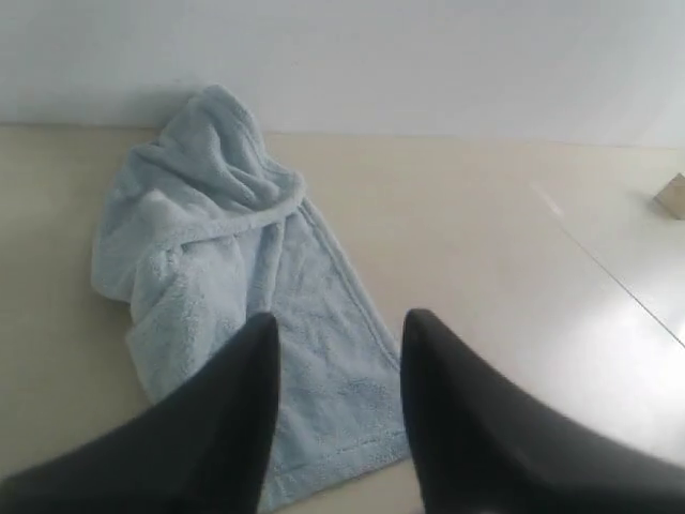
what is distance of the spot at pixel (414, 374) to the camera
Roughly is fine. 11 cm
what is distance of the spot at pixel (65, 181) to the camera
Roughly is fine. 48 cm
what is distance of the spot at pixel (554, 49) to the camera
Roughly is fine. 86 cm
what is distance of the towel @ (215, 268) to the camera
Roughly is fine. 45 cm
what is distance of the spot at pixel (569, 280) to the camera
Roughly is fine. 74 cm
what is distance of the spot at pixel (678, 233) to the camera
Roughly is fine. 106 cm
